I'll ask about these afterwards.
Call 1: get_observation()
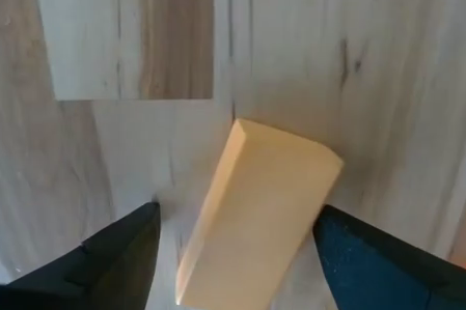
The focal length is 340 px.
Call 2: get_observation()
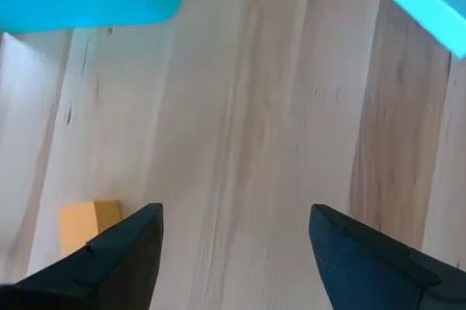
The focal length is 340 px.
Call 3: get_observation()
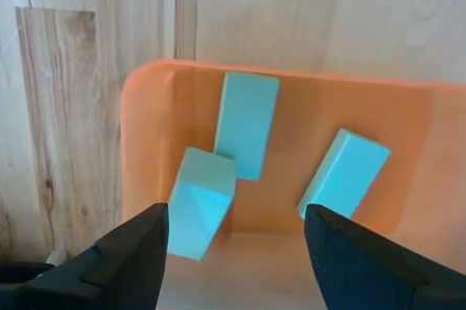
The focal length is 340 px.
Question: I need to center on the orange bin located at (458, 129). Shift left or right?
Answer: Right

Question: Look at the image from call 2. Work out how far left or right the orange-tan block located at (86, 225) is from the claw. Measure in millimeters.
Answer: Left by 92 millimeters

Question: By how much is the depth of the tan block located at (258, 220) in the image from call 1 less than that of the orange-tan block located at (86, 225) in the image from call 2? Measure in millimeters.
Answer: 121 millimeters

